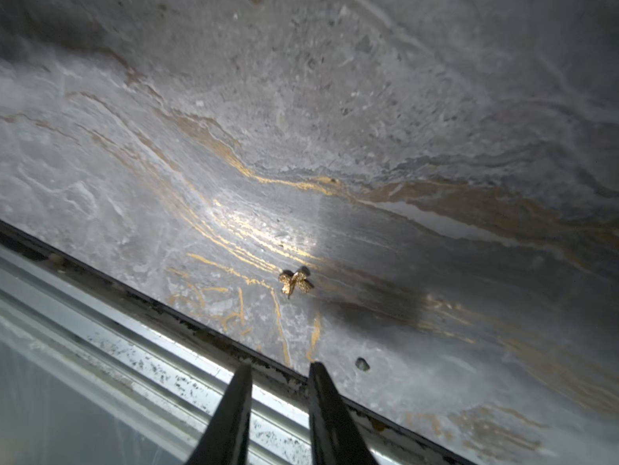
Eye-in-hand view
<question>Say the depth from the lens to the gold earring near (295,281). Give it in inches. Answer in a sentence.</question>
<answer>The range from the camera to the gold earring near (295,281) is 5 inches.</answer>
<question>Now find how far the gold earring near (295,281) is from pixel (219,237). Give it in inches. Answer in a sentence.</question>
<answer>Pixel (219,237) and the gold earring near (295,281) are 2 inches apart.</answer>
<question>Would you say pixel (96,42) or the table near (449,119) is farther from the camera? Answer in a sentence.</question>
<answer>When pixel (96,42) and the table near (449,119) are compared by camera distance, the farther is pixel (96,42).</answer>
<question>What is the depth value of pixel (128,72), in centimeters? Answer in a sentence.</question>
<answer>Relative to the camera, pixel (128,72) sits at a depth of 12 centimeters.</answer>
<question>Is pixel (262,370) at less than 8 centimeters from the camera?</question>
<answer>no</answer>
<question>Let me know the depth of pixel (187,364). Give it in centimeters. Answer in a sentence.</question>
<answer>Seen from the camera, pixel (187,364) lies at a depth of 17 centimeters.</answer>
